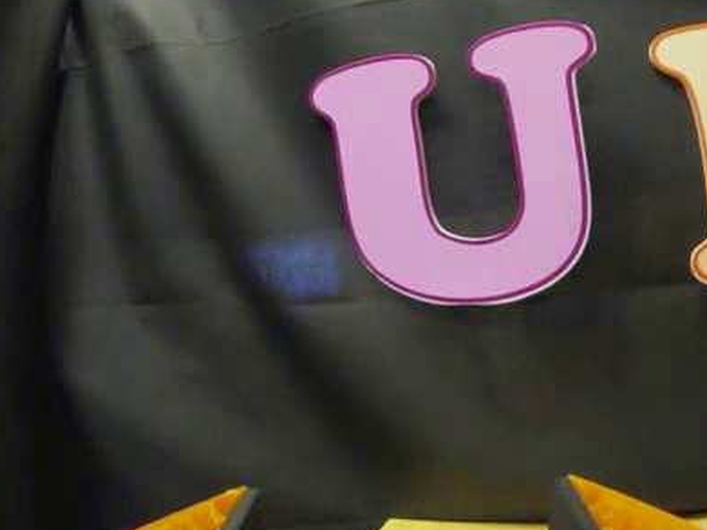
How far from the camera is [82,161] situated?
2.339 ft

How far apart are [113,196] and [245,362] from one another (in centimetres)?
29.8

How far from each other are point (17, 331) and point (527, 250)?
1.956 feet

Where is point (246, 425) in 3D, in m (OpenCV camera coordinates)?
(-0.134, 0.226, 0.683)

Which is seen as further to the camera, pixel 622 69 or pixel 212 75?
pixel 212 75

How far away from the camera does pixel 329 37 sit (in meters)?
0.638

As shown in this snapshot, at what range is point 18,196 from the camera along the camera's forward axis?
2.079ft

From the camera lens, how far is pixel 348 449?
2.199 feet

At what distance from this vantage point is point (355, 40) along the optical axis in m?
0.625

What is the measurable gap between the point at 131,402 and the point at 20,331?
17.1cm

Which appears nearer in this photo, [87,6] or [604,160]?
[604,160]

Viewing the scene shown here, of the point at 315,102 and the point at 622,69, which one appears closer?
the point at 622,69

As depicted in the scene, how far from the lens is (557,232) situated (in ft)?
1.789

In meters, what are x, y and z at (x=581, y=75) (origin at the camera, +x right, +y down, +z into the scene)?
(0.230, -0.219, 0.527)

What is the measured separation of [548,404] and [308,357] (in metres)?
0.276

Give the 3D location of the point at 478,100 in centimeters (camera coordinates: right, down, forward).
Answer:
(12.9, -19.6, 57.3)

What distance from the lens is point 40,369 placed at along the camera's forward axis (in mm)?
667

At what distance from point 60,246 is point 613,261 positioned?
66.8 cm

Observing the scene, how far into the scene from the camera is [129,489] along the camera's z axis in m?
0.689

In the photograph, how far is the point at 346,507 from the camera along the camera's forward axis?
2.205 ft

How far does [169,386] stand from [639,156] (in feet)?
2.021
